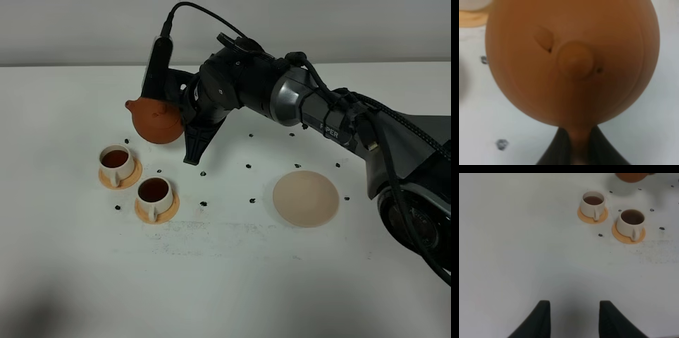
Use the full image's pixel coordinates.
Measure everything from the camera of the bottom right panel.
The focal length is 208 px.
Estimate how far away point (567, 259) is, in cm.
45.1
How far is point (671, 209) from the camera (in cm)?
54.5
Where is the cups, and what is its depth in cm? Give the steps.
Pixel: (593, 203)
Edges: (586, 216), (598, 192)
Size in pixels = √((598 - 586)² + (216 - 192)²) = 27 px
Physical size ≈ 6.5 cm
Depth = focal length · physical size / size in pixels = 208 · 6.5 / 27 = 50.1 cm
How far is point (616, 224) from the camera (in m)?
0.508
